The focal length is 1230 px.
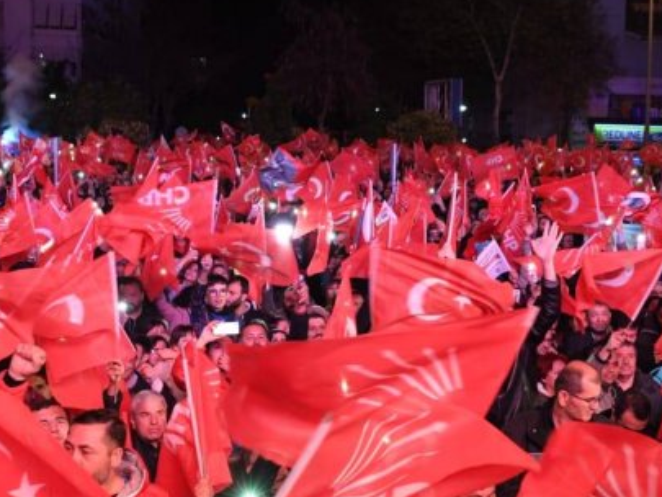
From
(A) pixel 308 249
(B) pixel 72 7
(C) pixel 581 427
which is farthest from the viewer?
(B) pixel 72 7

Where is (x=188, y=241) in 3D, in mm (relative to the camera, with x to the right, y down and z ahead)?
(-1399, -73, 12359)

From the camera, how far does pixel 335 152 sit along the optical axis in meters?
32.9

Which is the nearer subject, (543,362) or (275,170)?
(543,362)

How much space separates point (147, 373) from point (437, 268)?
6.82 ft

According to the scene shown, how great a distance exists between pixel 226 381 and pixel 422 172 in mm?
20305

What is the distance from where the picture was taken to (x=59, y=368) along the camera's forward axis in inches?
290

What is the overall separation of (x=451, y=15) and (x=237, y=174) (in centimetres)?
2741

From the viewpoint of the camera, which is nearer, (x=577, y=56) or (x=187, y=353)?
(x=187, y=353)

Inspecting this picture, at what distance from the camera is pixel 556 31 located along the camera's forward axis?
47903mm

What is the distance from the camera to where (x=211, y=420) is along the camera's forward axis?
19.6 ft

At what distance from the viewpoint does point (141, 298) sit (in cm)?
1083

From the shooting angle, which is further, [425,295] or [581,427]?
[425,295]

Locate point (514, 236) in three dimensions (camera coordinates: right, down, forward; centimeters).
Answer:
(213, -14, 1427)

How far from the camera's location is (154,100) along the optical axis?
69.9m

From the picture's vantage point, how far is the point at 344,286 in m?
7.67

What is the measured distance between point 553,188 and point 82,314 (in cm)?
956

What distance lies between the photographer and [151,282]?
38.5ft

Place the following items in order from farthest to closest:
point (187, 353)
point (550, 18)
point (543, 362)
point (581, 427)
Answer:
point (550, 18) → point (543, 362) → point (187, 353) → point (581, 427)

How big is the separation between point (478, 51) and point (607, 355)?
42246 mm

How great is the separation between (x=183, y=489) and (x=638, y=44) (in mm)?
50451

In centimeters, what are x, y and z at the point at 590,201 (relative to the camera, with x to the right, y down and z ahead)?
(329, -59, 1545)

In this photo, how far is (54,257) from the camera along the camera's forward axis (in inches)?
367
